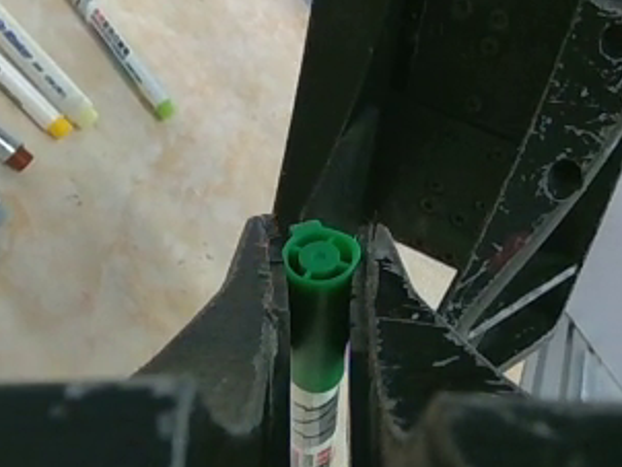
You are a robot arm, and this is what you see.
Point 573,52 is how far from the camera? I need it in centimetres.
I'd estimate 17.7cm.
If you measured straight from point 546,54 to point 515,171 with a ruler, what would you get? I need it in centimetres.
About 3.2cm.
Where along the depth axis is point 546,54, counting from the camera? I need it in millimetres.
The camera is 193mm from point 546,54.
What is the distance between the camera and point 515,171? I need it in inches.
The camera is 7.3in from point 515,171.
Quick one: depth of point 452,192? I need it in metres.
It's about 0.227m away.
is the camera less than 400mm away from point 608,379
No.
